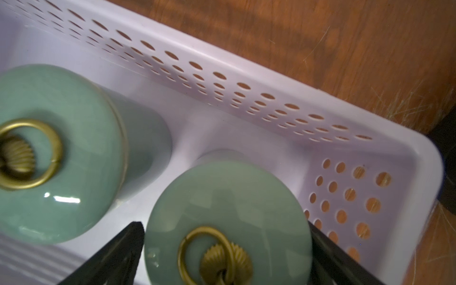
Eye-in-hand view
Prompt: Figure out the three-component gripper-frame offset to the pale teal canister located at column 114, row 135.
Response: left: 2 in; up: 2 in; forward: 0 in

Prompt: Tell me the horizontal and vertical moves to align the end effector with the holey purple plastic basket located at column 360, row 168.
Response: right: 4 in; up: 1 in

Prompt: How far away along the pointing direction is the holey purple plastic basket located at column 360, row 168 from the gripper fingertips?
Response: 1 in

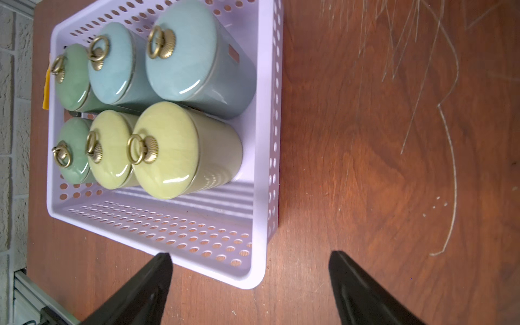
Prompt: Figure out the three-component gripper-frame offset to the teal tea canister located at column 120, row 84.
Response: left: 5 in; up: 3 in; forward: 5 in

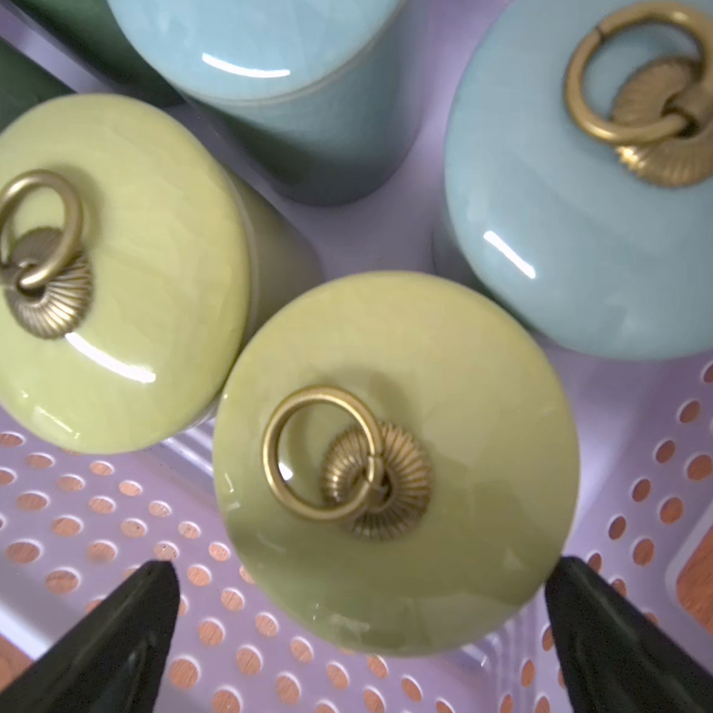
Prompt: Figure out the three-component gripper-frame offset to the teal tea canister located at column 645, row 224.
Response: right: 2 in; up: 3 in; forward: 1 in

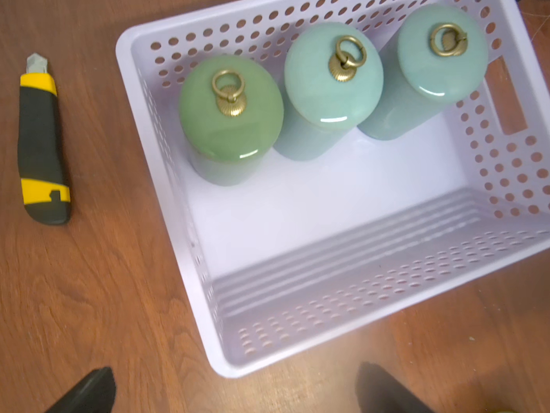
Prompt: Figure out the three-component gripper-frame offset to the green canister located at column 231, row 100.
Response: left: 0 in; up: 3 in; forward: 6 in

